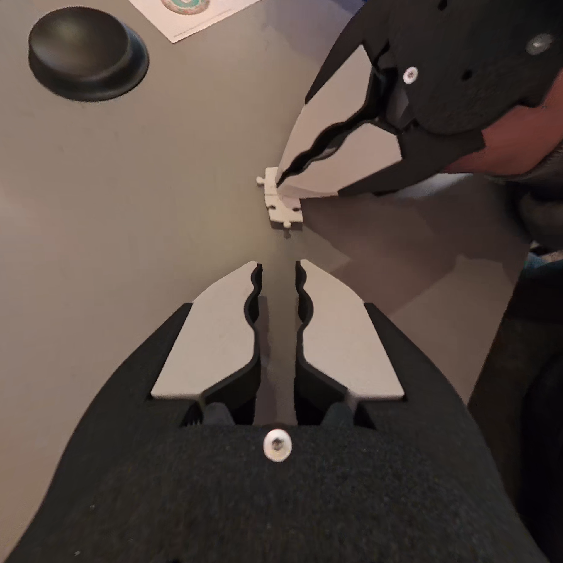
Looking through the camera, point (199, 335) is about 0.08 m away.
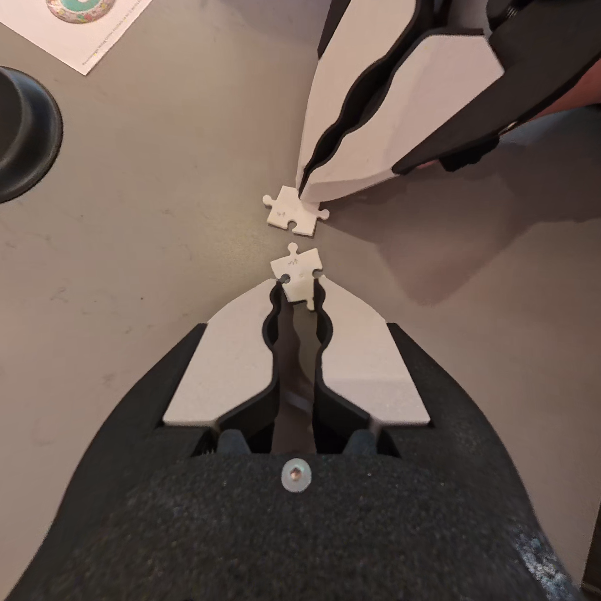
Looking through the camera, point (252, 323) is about 0.09 m away.
